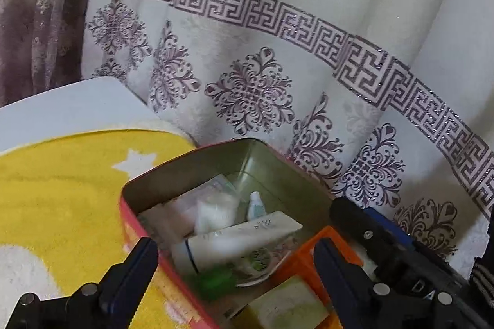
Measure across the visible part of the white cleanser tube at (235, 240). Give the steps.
Physical span ≈ 2.6 cm
Edge pixels: (230, 226), (242, 256)
Span in the image = √((242 − 230)² + (256 − 226)²) = 32 px
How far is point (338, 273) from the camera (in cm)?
8.1
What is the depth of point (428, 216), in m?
0.19
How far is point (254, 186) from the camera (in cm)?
30.0
